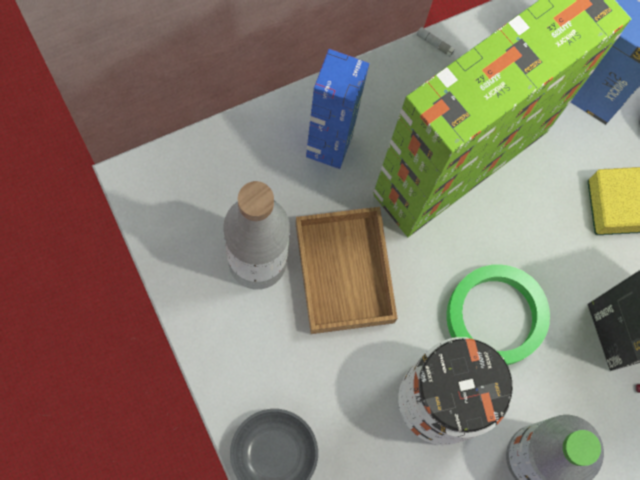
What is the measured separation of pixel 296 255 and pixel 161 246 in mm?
139

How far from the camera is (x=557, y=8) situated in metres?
0.905

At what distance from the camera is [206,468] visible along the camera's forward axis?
2.000 meters

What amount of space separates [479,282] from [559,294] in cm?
8.8

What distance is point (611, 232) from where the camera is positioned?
3.746ft

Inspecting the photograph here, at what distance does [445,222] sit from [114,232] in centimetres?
108.5

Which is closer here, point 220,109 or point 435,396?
point 435,396

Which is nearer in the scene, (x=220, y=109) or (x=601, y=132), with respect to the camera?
(x=601, y=132)

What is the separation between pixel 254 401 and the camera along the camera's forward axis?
3.587ft

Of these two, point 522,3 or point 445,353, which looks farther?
point 522,3

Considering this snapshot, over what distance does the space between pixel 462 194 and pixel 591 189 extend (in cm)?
13.8

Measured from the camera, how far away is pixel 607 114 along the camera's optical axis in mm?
1160

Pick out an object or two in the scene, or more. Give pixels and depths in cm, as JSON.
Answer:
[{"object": "tray", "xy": [345, 270], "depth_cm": 112.7}]

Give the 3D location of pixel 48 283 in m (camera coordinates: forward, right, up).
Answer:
(2.068, -0.511, -0.082)

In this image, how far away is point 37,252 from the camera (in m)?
2.081

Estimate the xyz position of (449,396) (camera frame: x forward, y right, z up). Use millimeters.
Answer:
(965, 114, -138)

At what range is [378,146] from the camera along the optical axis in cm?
116.4

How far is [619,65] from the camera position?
106.5cm
